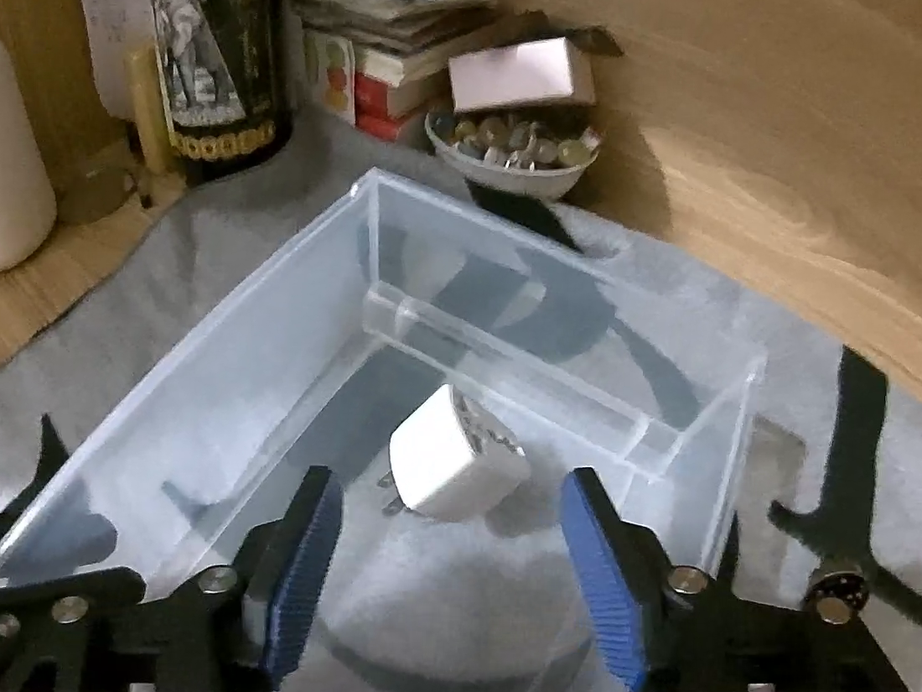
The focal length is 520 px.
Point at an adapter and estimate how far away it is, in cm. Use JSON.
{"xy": [458, 475], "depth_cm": 15.2}
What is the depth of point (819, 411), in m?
0.23
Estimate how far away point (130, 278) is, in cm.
24.3
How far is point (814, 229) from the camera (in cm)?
27.5
